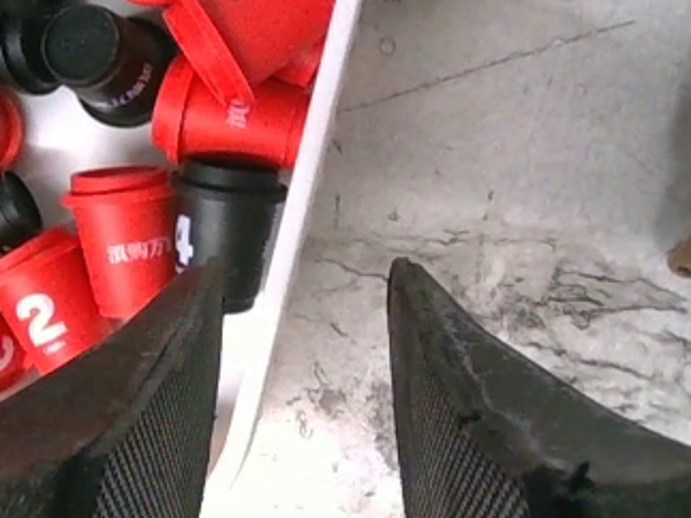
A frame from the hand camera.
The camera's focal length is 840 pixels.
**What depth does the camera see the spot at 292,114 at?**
Somewhere near 9.5 in.

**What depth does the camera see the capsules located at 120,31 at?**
Somewhere near 9.3 in.

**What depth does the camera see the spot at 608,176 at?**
Somewhere near 10.1 in.

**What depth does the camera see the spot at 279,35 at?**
Somewhere near 8.6 in.

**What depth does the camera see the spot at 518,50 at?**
Somewhere near 10.2 in.

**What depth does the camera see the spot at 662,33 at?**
Somewhere near 9.9 in.

